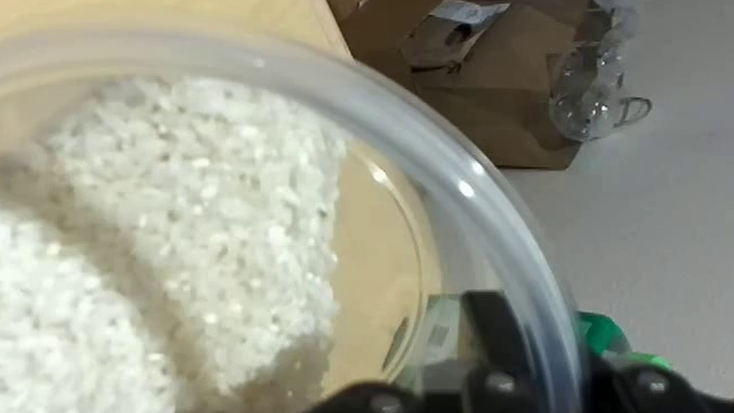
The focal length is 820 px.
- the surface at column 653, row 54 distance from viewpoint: 2.1 meters
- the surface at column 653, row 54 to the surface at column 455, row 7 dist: 0.6 meters
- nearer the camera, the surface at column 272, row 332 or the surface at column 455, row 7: The surface at column 272, row 332
